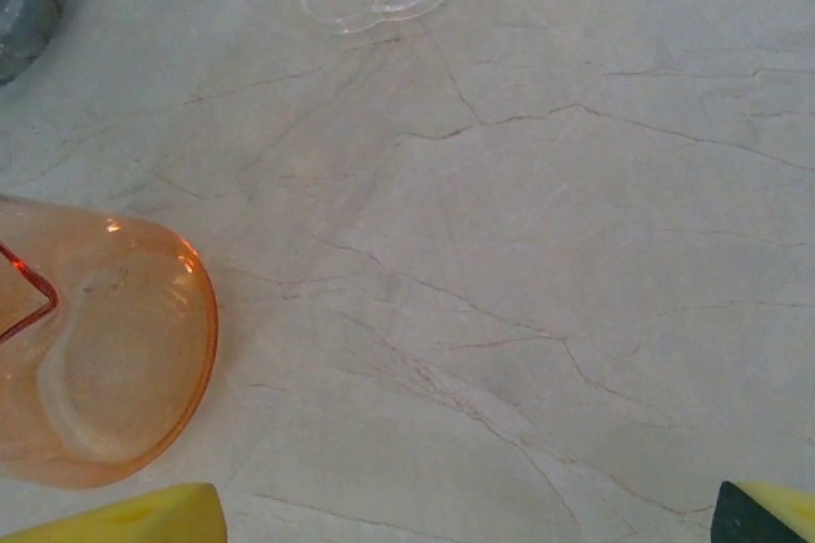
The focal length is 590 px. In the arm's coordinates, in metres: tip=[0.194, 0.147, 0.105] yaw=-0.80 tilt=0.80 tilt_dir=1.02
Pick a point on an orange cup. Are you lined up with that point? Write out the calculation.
Orange cup: pixel (95, 365)
Spot straight below the gripper: (545, 494)
Error right in the image ≈ -0.182 m
Error up in the image ≈ 0.050 m
Image right, in the arm's axes = (cos(yaw), sin(yaw)) = (cos(-0.80), sin(-0.80)) = (0.697, -0.717)
Image up, in the arm's axes = (-sin(yaw), cos(yaw)) = (0.717, 0.697)
Move = error right × image right + error up × image up = -0.182 × (0.697, -0.717) + 0.050 × (0.717, 0.697) = (-0.091, 0.165) m
Goal = tip + move = (0.194, 0.147) + (-0.091, 0.165) = (0.103, 0.312) m
Length of the move = √((-0.091)² + 0.165²) = 0.188 m
Lined up (within 0.02 m)? 0.188 ≥ 0.02, so no
